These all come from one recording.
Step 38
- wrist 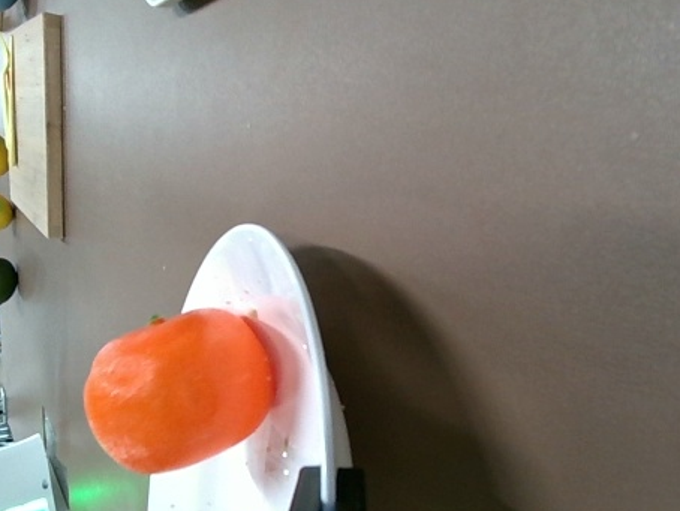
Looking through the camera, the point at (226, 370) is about 8.5 in away.
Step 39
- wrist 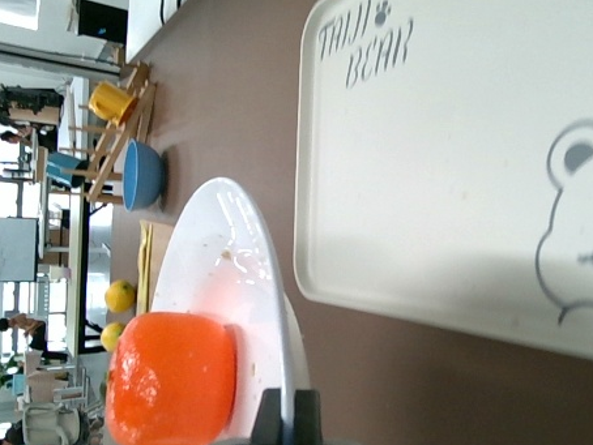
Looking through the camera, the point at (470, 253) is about 11.8 in away.
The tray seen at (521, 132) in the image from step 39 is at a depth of 10.7 in.
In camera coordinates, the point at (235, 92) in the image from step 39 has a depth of 25.9 in.
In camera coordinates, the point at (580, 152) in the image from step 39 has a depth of 9.5 in.
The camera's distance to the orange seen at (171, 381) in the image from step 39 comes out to 8.9 in.
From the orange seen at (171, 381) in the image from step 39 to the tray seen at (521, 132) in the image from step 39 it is 8.7 in.
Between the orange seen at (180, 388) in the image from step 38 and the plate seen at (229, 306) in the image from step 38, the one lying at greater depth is the plate.
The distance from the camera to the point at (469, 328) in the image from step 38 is 6.7 in.
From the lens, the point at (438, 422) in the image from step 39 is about 12.5 in away.
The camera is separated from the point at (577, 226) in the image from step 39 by 9.4 in.
